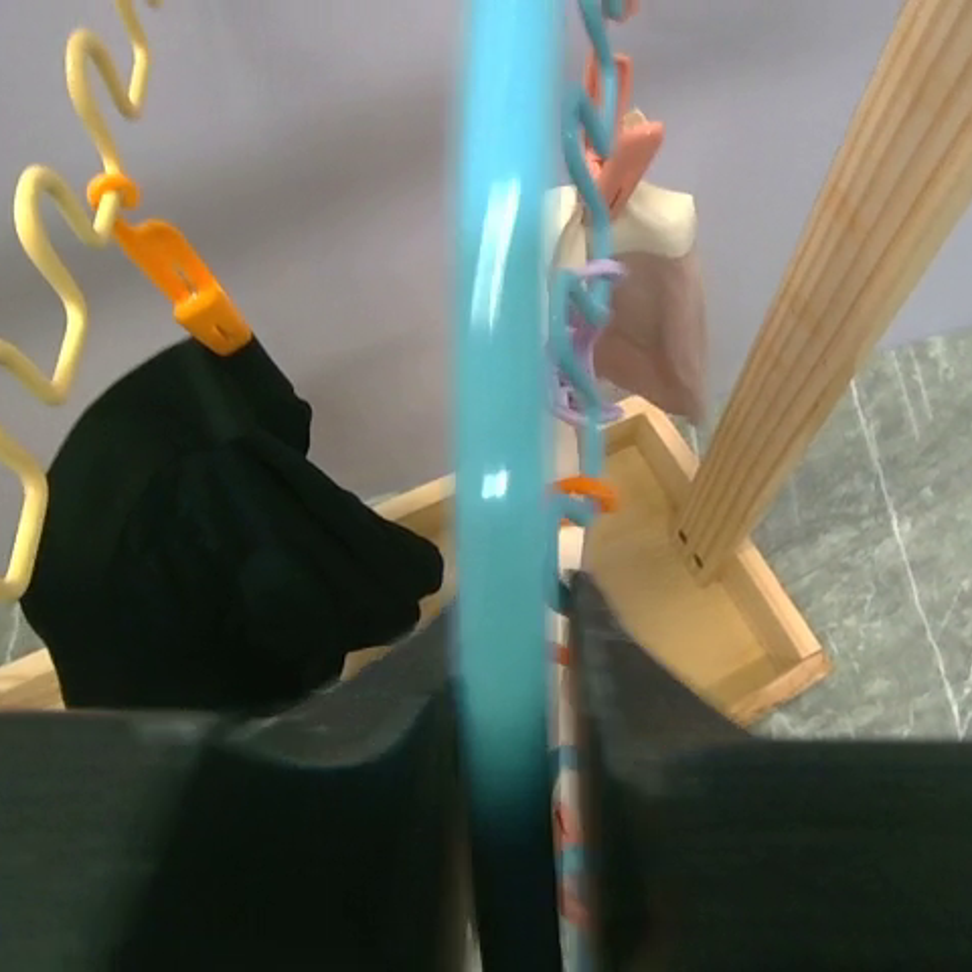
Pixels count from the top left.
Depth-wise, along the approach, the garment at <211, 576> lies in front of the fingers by 2.8 inches.
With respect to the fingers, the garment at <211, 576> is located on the left.
